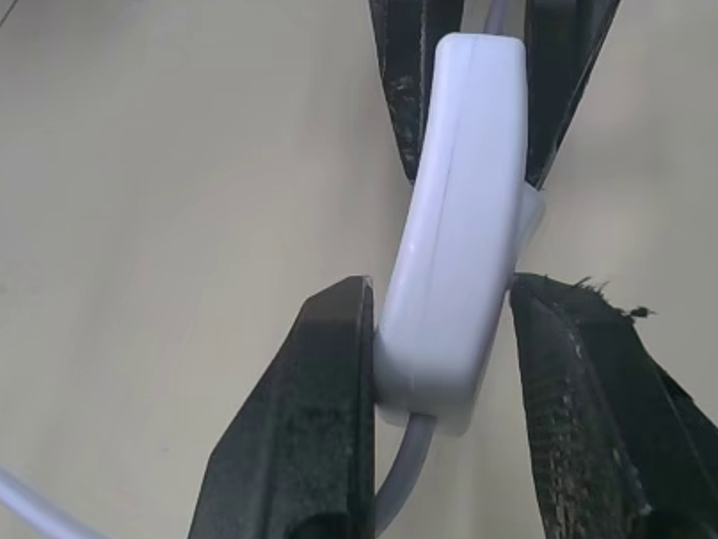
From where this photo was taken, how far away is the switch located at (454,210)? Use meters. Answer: 0.087 m
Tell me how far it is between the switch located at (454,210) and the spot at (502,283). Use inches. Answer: 0.4 in
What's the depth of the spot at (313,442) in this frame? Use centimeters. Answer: 6.7 cm
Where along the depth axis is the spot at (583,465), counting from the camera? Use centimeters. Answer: 7.1 cm
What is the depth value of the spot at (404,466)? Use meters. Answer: 0.088 m
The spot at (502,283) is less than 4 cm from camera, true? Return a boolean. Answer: false
